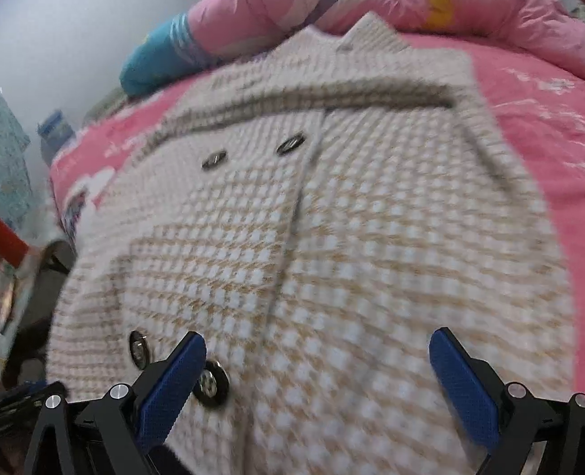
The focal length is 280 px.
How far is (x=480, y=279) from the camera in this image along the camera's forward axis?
11.0cm

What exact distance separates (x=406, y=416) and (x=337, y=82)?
277 millimetres

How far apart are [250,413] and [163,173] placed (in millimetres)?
264

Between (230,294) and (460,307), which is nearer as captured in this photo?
(460,307)

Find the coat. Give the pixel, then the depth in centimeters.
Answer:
[363, 230], 14.8 centimeters

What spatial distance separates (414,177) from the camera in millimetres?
166

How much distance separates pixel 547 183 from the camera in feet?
0.50

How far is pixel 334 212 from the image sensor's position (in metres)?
0.16

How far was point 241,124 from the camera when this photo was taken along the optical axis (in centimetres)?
29.4

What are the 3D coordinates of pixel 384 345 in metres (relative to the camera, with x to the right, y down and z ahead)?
(0.039, 0.046, 0.109)

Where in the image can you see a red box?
(0,239)

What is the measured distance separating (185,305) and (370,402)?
0.11 metres

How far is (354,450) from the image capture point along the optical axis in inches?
3.32

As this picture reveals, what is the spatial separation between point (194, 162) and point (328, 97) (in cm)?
15.0

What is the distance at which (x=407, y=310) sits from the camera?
11.5 centimetres

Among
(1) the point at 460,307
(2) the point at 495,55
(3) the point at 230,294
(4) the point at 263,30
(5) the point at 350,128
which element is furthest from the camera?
(4) the point at 263,30

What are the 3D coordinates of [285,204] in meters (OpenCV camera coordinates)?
(-0.004, -0.020, 0.168)

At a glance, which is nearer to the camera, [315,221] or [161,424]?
[161,424]

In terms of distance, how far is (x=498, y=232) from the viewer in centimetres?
12.1
